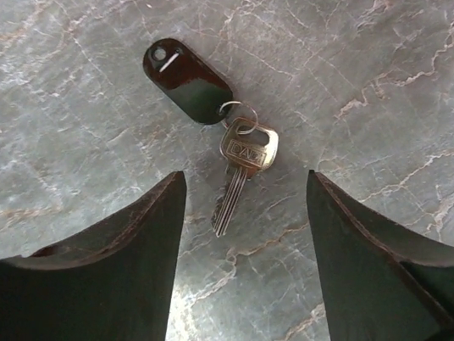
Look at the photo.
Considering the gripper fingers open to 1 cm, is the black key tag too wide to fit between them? Yes
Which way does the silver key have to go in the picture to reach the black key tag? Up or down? up
